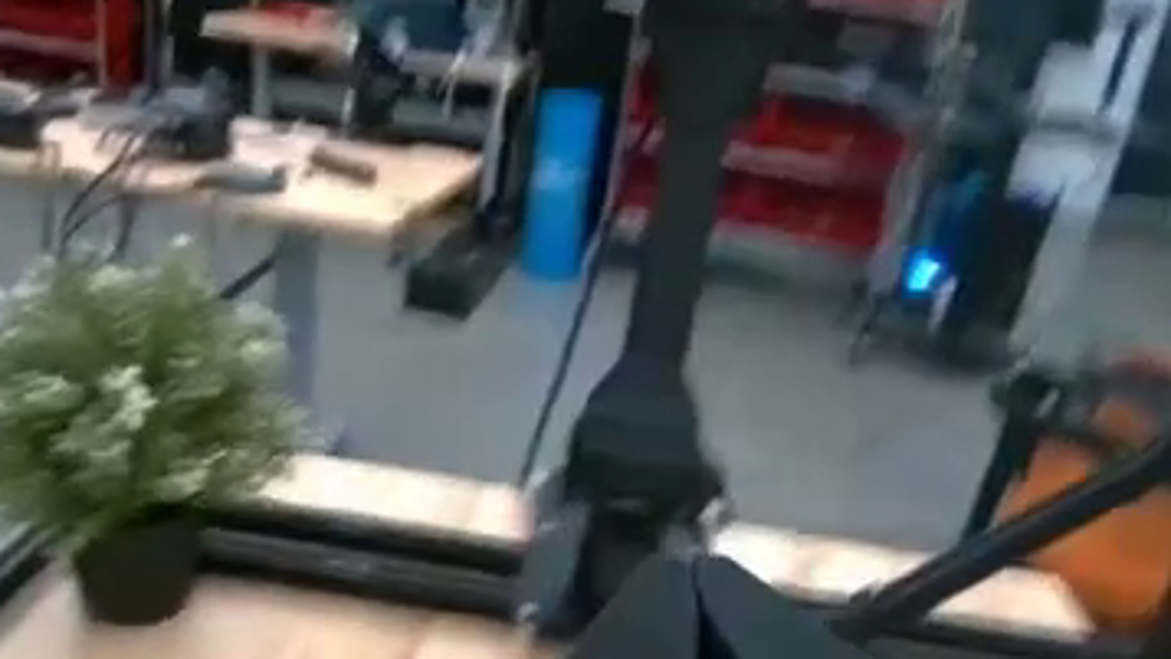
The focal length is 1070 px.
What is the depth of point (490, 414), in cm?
299.0
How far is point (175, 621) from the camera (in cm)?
65.3
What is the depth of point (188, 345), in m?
0.581
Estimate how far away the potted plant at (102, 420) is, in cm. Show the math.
True span ≈ 16.1 cm
Endpoints: (26, 522), (205, 284)
Span in pixels = √((205 - 26)² + (522 - 284)²) = 298 px
Depth = focal length · true span / span in pixels = 1070 · 16.1 / 298 = 57.8 cm
